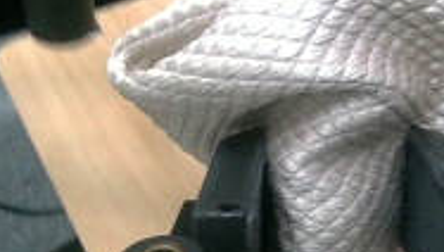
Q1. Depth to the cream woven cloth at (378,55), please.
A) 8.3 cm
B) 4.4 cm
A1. A

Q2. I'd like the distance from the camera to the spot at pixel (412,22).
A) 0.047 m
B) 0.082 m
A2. B

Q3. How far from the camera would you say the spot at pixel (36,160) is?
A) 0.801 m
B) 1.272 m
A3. B

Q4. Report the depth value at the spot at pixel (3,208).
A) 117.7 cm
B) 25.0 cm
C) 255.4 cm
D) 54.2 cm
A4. A

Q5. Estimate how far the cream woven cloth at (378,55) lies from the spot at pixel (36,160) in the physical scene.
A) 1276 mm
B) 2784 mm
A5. A

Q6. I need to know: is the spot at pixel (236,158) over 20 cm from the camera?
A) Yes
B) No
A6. B

